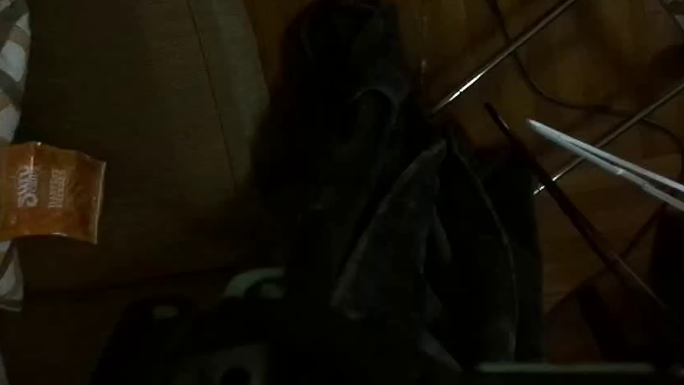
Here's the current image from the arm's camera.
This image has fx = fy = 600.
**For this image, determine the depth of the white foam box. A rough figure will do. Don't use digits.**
Not visible

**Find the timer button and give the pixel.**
No timer button in view

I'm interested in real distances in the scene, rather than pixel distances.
**Distance, the spot at pixel column 284, row 35 to the spot at pixel column 494, row 164? A rough figure will do. Don't use digits.**
Fifty-one centimetres

